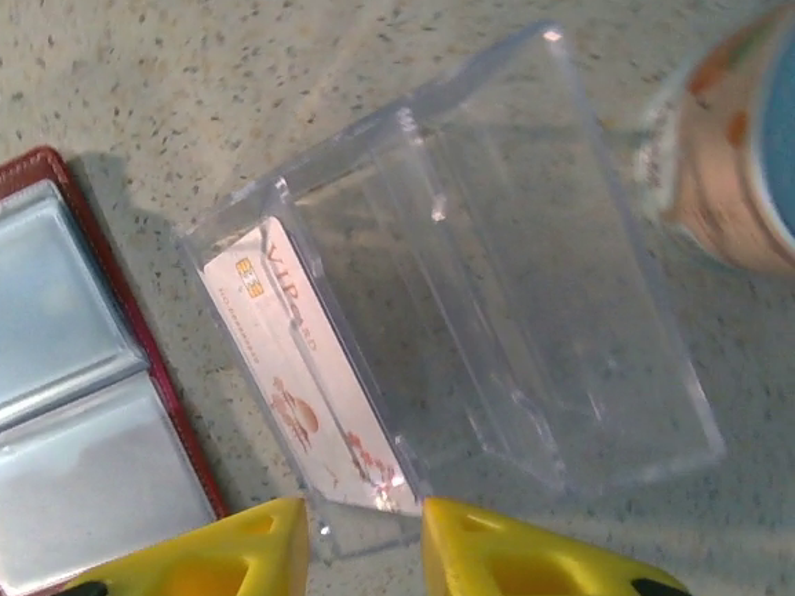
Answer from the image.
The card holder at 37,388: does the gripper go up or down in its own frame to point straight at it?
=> Down.
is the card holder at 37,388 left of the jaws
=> Yes.
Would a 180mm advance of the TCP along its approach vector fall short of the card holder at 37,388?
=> No.
